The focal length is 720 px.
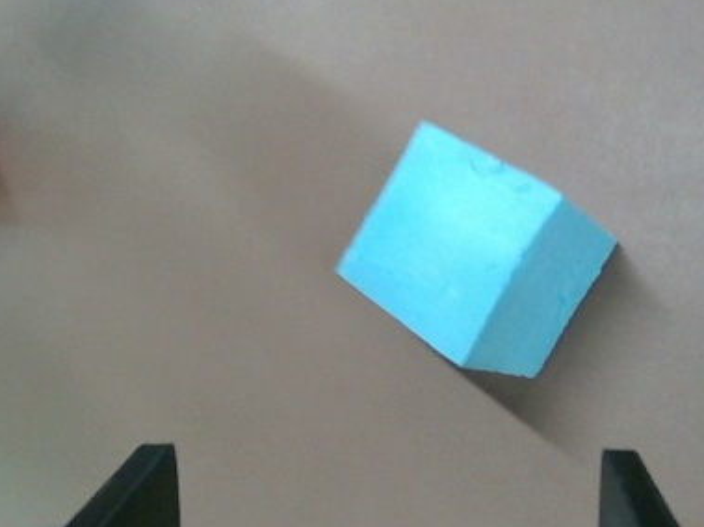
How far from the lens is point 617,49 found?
0.270m

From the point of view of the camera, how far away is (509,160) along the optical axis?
289mm

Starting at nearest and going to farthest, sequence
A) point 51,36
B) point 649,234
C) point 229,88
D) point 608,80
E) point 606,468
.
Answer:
point 606,468
point 649,234
point 608,80
point 229,88
point 51,36

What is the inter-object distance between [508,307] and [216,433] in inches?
7.17

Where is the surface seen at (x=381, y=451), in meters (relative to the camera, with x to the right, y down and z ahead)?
(0.013, 0.076, 0.298)

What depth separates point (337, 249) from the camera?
0.333 m

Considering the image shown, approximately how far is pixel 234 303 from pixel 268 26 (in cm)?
15.3

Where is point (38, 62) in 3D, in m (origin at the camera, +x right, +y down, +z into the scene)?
(-0.221, -0.144, 0.528)

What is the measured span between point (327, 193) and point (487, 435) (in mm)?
136

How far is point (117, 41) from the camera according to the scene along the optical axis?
1.561 ft

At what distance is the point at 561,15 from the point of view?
288 mm

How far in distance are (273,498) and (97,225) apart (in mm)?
205

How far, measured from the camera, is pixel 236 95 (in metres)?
0.396

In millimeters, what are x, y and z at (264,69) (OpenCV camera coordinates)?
(-46, -105, 388)

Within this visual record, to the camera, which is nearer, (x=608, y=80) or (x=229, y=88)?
(x=608, y=80)

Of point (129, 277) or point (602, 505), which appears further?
point (129, 277)

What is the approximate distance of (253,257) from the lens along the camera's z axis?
0.363m

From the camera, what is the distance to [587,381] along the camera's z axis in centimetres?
25.3

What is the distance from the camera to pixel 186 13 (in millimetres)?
440

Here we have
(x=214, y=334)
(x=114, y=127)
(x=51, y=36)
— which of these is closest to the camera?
(x=214, y=334)

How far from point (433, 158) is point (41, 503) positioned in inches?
12.05

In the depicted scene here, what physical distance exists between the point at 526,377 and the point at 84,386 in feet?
0.850

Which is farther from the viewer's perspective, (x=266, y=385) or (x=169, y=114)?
(x=169, y=114)
